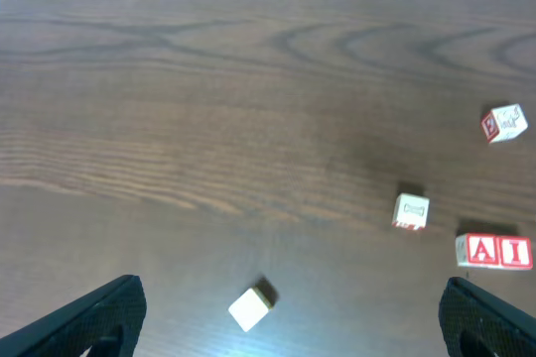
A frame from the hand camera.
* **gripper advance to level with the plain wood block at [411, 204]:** 22.2 cm
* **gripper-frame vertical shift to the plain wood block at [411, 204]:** down by 10.2 cm
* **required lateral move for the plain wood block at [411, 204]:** right
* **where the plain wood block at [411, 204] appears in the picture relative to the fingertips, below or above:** above
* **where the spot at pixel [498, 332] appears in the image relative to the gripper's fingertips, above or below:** below
